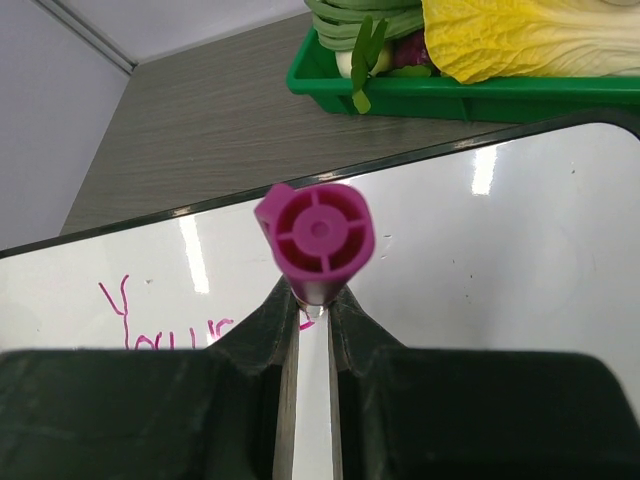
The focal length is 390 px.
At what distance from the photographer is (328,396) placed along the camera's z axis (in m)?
0.205

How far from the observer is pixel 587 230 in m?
0.164

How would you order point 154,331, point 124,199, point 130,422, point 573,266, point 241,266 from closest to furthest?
point 130,422
point 573,266
point 241,266
point 154,331
point 124,199

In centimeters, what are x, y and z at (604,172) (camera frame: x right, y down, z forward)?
(11.8, -2.8, 16.2)

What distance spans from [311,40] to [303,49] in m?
0.012

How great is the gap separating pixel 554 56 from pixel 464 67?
0.184ft

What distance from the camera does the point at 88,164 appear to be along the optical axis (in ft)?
2.433

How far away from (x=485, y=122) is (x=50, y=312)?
14.44 inches

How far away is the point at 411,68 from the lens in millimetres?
315

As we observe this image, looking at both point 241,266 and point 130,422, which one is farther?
point 241,266

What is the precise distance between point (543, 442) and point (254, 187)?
0.443 m

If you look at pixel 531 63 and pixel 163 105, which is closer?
pixel 531 63

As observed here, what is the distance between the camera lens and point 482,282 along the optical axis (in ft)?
0.586

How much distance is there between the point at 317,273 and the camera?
0.062 meters

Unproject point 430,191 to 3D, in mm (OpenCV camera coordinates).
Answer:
(51, -23, 183)

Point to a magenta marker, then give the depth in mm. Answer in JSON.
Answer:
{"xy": [315, 240], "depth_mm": 61}

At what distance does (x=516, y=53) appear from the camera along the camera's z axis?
25.5 cm

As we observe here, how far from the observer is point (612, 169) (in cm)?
16.1
